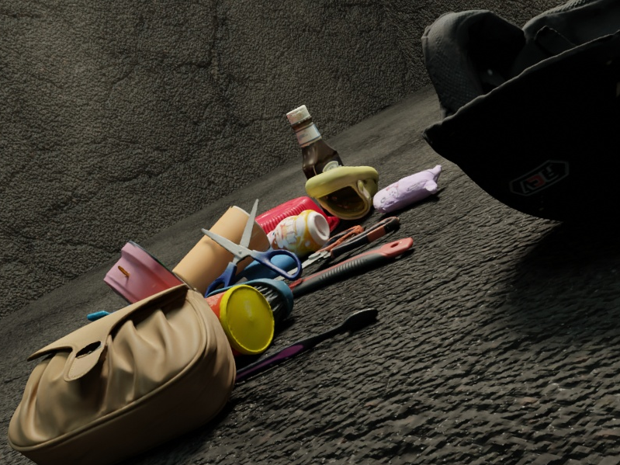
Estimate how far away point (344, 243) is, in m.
0.933
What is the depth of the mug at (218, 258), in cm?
95.9
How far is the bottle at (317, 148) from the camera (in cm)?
122.8
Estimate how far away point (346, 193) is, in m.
1.089
